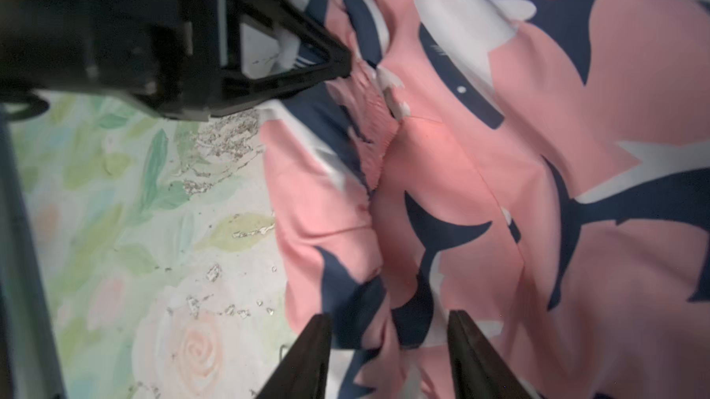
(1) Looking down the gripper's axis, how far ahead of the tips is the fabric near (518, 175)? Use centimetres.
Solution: roughly 4.7 centimetres
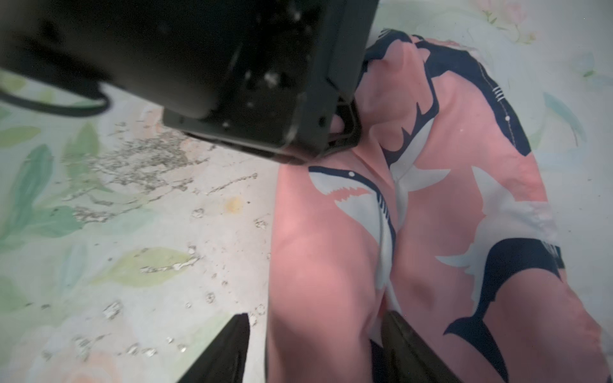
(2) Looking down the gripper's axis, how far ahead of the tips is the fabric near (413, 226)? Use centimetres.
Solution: roughly 7.2 centimetres
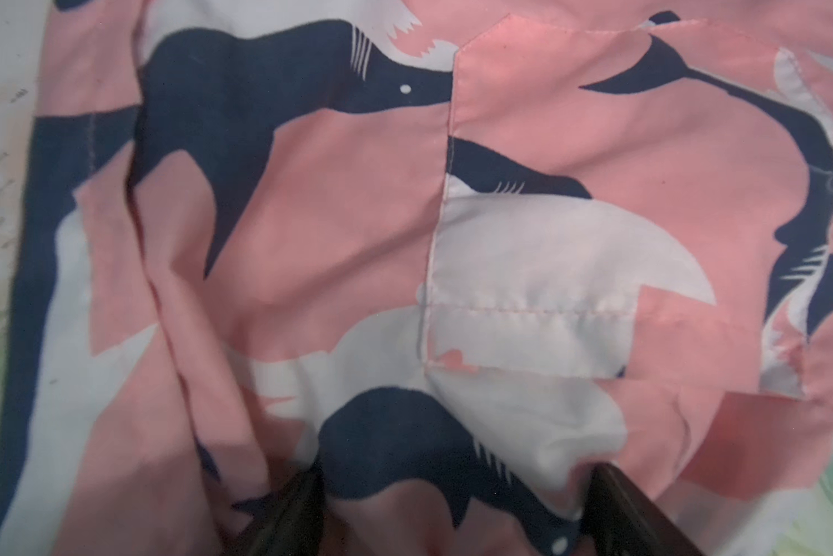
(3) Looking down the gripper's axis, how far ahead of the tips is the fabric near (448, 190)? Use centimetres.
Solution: roughly 3.8 centimetres
